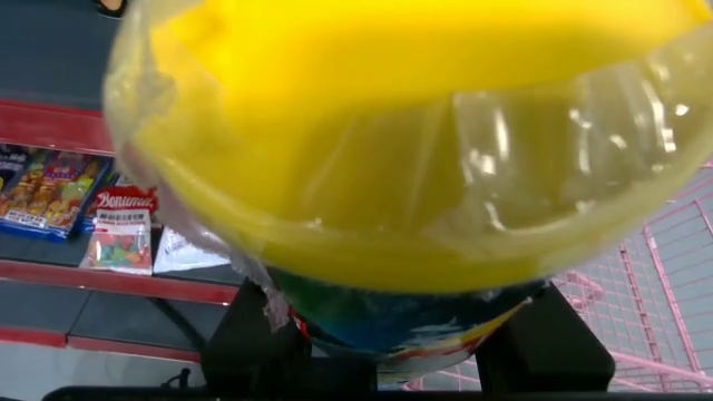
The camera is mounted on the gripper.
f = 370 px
Not the pixel distance, the real one: how far is the spot at pixel (49, 310) from the spot at pixel (30, 292)?
A. 0.145m
B. 0.028m
C. 0.084m
D. 0.048m
Answer: C.
the camera and the spot at pixel (33, 79) less than 0.18m apart?
A. No
B. Yes
Answer: A.
How far off is the spot at pixel (67, 187) from whoever took this picture?
A. 1.719m
B. 0.734m
C. 1.123m
Answer: B.
Has the spot at pixel (30, 292) got more than 0.58m of space between it and the camera?
A. No
B. Yes
Answer: B.
